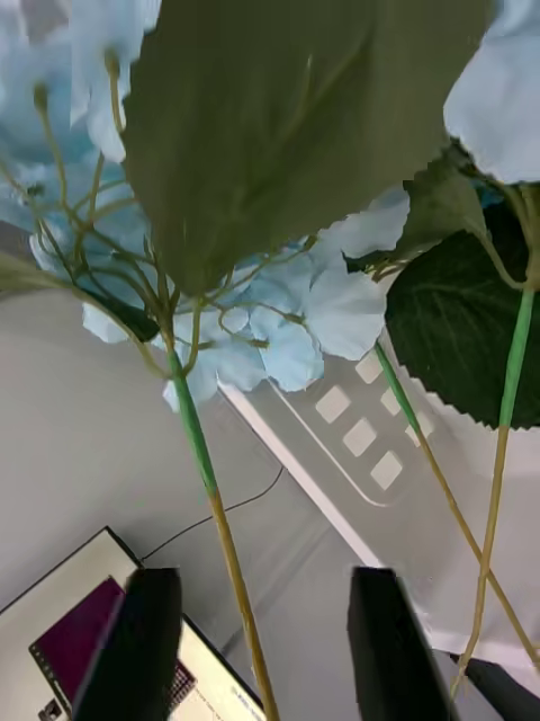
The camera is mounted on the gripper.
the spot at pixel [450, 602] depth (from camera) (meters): 0.23
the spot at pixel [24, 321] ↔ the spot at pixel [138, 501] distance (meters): 0.86
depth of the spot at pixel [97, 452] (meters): 1.65
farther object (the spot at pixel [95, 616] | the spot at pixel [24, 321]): spot at pixel [24, 321]
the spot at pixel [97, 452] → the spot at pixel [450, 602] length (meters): 1.62
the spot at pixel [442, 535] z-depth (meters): 0.26
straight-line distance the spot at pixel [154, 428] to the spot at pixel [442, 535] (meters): 1.61
